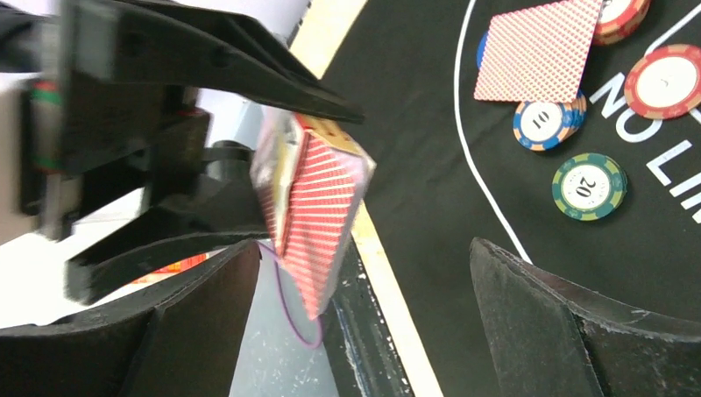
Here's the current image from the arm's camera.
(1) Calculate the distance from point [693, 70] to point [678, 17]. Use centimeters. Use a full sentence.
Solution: Point [693, 70] and point [678, 17] sit about 3.3 centimeters from each other.
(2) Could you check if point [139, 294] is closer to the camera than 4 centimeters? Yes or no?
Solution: No
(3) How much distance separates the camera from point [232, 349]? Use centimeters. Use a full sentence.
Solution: The camera sees point [232, 349] at a depth of 12.2 centimeters.
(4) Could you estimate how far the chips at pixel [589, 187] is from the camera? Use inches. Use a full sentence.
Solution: The distance between the lens and the chips at pixel [589, 187] is 8.6 inches.
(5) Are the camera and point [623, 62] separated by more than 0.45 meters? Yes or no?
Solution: No
